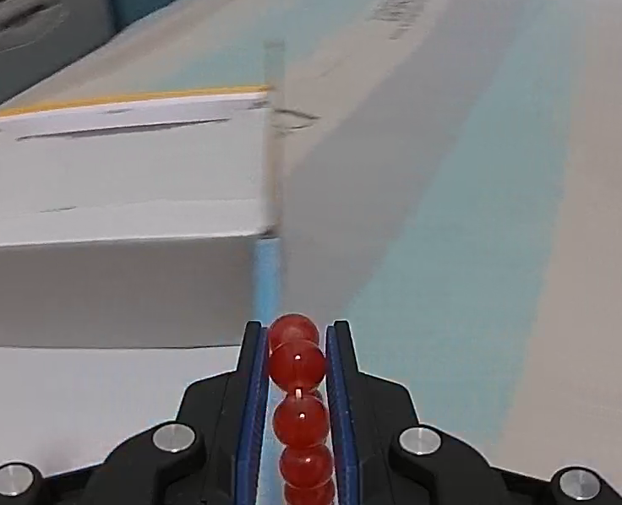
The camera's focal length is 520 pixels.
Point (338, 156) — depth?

Somewhere near 59.7 cm.

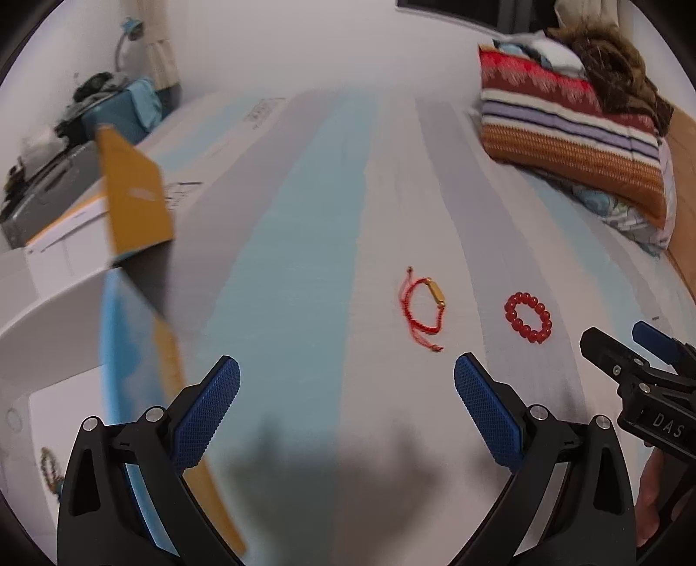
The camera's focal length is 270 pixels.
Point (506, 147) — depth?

Somewhere near 56.8 cm.

